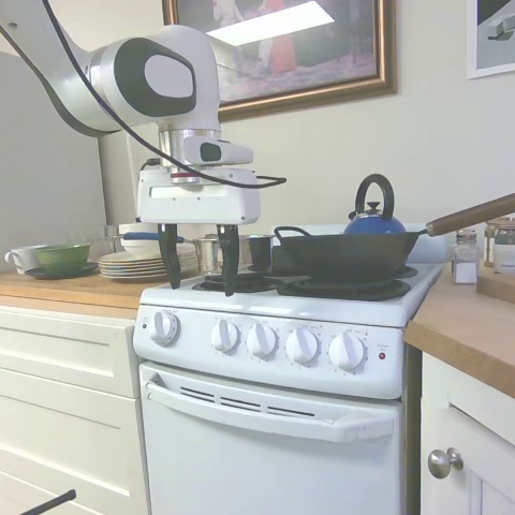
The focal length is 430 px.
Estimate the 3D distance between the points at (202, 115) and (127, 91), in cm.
11.3
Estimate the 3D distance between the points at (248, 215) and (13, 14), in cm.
33.6
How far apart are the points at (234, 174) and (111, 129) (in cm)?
16.7
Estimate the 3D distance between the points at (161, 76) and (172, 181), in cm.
15.5
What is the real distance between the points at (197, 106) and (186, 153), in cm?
6.2
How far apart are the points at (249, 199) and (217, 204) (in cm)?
4.7
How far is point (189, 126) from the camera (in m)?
0.548
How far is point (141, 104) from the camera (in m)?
0.476
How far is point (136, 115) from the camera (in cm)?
48.8
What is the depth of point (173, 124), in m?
0.547
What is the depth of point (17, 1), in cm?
46.1
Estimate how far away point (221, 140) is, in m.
0.583
